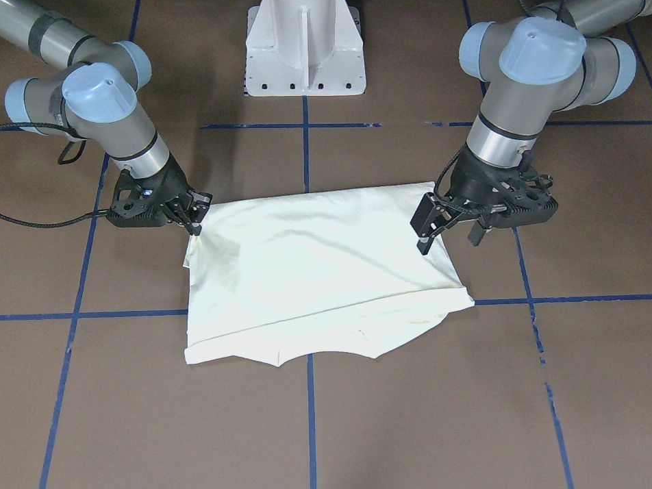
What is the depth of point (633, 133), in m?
1.026
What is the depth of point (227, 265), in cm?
83.6
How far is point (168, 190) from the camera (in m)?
0.724
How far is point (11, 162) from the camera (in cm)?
92.8
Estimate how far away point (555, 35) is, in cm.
46.6
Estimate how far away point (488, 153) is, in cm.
55.9
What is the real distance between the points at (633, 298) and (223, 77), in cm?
94.1
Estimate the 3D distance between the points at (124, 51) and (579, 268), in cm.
87.1
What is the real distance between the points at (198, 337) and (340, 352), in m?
0.238
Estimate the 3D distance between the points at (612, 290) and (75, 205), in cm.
101.7
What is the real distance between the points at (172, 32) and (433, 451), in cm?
103.6
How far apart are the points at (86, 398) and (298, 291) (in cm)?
37.9
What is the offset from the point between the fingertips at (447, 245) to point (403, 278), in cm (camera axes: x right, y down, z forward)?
-5.0, 5.9, 13.3
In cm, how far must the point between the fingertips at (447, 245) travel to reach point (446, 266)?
15.5
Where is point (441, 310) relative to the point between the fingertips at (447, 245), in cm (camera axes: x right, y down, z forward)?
1.4, 11.3, 10.9
